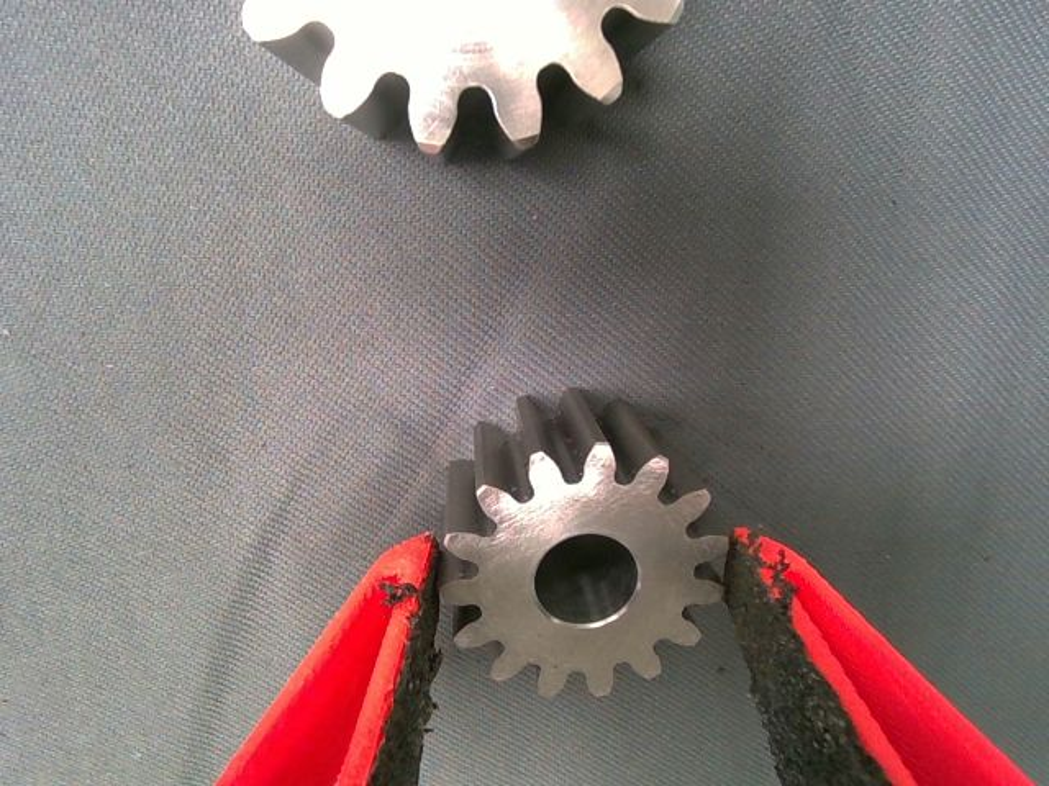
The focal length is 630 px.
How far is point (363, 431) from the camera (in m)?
0.106
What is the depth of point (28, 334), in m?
0.093
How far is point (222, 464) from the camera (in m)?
0.105
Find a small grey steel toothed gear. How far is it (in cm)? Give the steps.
Pixel: (584, 573)
Edge pixels: (446, 536), (723, 553)
Span in pixels = sqrt((723 - 446)^2 + (553 - 536)^2) = 278 px
Physical span: about 3.8 cm
Distance = focal length * physical span / span in pixels = 630 * 3.8 / 278 = 8.6 cm
